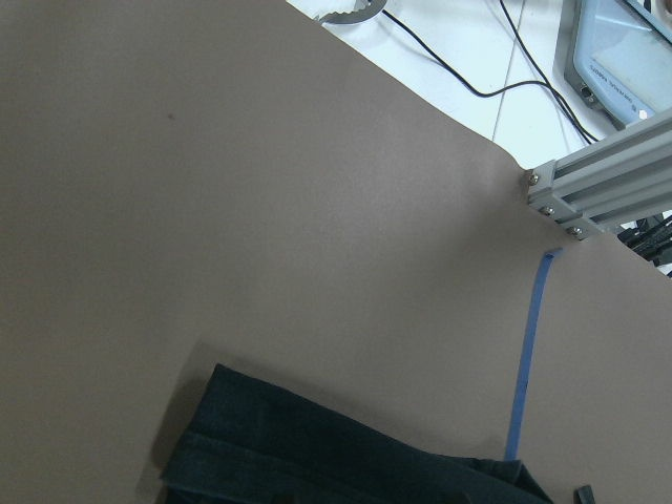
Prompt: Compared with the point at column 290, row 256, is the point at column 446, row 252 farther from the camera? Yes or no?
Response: Yes

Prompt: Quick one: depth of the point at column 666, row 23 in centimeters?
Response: 81.0 cm

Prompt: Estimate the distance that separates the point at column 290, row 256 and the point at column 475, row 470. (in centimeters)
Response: 16.3 cm

